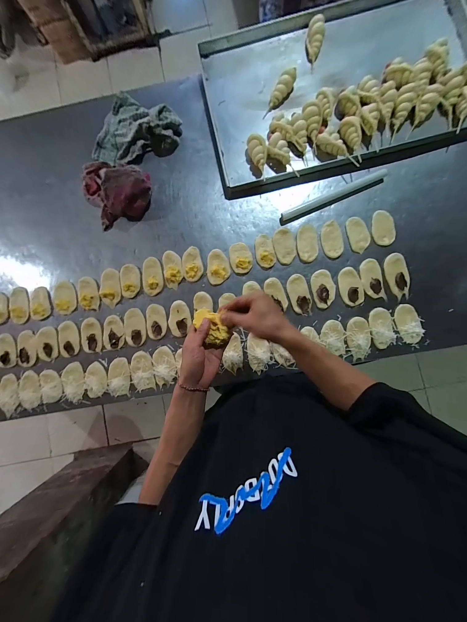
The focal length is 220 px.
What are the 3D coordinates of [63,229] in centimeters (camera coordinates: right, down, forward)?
(-48.3, -23.3, 61.8)

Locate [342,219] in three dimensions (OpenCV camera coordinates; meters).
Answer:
(0.290, -0.243, 0.578)

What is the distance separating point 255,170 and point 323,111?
0.738ft

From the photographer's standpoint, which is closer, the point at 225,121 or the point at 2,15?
the point at 225,121

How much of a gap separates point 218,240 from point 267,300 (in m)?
0.294

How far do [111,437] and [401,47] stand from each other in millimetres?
2185

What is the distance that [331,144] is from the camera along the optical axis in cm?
56.0

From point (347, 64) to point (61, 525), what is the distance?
1.842 m

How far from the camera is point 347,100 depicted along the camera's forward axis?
22.26 inches

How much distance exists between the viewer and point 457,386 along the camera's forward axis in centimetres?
133.1

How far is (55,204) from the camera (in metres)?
0.626

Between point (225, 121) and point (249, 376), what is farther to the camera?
point (225, 121)

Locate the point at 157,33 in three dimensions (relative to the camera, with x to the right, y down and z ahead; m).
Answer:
(-0.556, -2.044, 1.599)

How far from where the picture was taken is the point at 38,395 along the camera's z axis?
57.9 cm

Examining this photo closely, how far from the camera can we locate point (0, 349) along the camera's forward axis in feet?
1.994

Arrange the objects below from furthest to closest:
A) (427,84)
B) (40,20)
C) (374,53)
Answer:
(40,20)
(374,53)
(427,84)

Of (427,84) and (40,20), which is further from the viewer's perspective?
(40,20)

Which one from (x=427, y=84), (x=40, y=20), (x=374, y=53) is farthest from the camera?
(x=40, y=20)

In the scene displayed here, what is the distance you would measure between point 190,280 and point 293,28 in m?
0.787

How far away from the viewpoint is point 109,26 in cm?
147.3

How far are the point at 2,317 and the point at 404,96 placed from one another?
123.3cm

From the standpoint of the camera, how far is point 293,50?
2.032 ft

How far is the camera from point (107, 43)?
5.006 ft
